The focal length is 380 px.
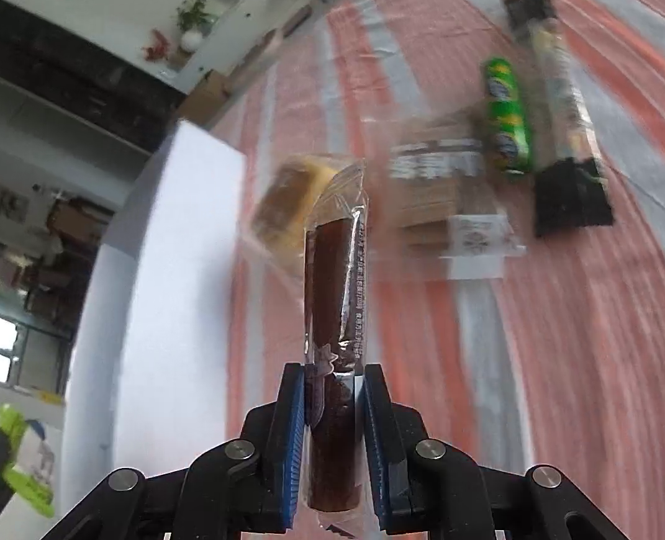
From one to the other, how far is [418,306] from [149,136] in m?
3.659

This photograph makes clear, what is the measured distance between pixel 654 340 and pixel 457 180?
4.73 inches

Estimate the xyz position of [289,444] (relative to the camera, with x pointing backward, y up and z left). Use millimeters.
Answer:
(-82, -40, 10)

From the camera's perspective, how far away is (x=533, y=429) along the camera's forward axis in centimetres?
13.0

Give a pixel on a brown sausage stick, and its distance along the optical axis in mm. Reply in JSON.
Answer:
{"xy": [336, 362], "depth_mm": 107}

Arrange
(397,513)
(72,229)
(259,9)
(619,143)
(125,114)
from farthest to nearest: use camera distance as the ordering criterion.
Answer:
(72,229) > (125,114) > (259,9) > (619,143) > (397,513)

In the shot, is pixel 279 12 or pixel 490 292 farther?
pixel 279 12

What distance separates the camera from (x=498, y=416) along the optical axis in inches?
5.64

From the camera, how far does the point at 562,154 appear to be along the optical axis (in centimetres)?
14.8

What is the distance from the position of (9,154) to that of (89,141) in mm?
1054

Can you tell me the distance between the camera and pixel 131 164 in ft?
12.691

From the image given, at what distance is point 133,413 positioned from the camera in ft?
0.795

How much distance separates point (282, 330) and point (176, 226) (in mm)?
164

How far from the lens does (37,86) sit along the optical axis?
2404 mm

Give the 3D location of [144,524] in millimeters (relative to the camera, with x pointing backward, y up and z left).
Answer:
(-58, -51, 38)

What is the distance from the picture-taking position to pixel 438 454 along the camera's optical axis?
2.85 inches

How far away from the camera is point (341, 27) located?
1.346ft
